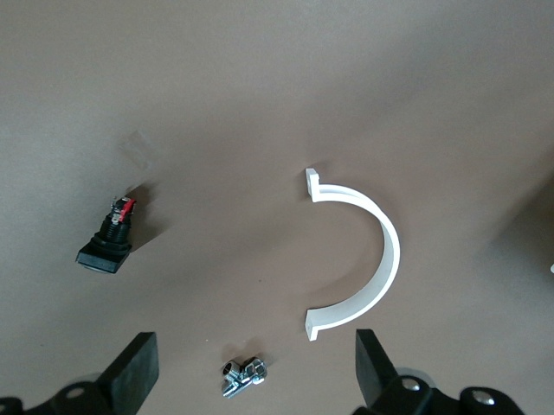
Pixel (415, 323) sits 40.2 centimetres from the camera.
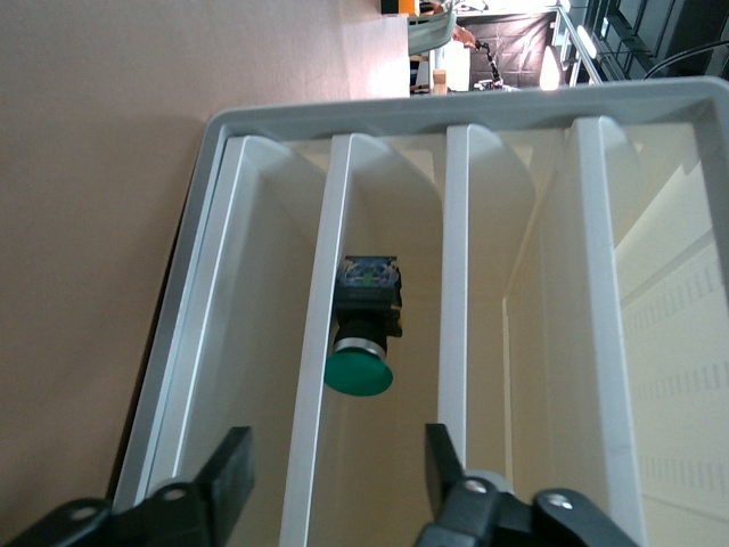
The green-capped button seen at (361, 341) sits 22.1 centimetres from the camera.
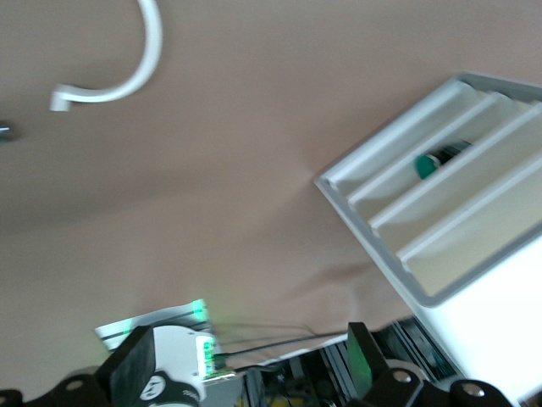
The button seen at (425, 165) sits 44.3 centimetres from the camera.
